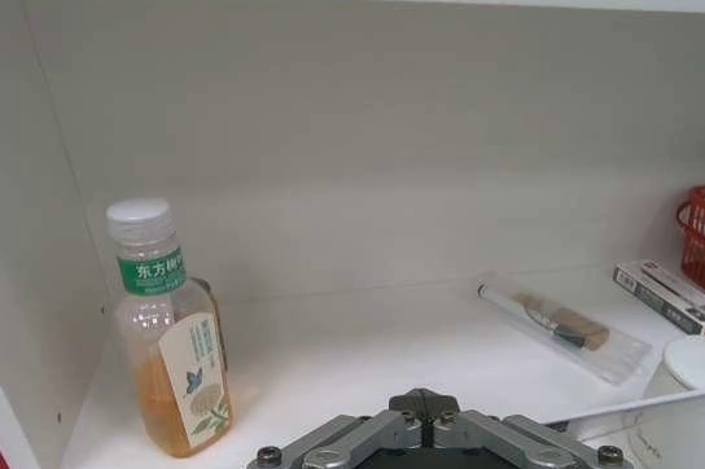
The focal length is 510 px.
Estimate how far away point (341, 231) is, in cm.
55.6
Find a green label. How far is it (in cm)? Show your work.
Position in the image: (153, 274)
Edges: (150, 259), (156, 295)
Span in pixels = √((156 - 150)² + (295 - 259)²) = 36 px
Physical span ≈ 2.3 cm
Distance from the camera = focal length · physical span / span in pixels = 510 · 2.3 / 36 = 32.6 cm
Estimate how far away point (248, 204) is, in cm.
51.5
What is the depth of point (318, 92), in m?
0.479
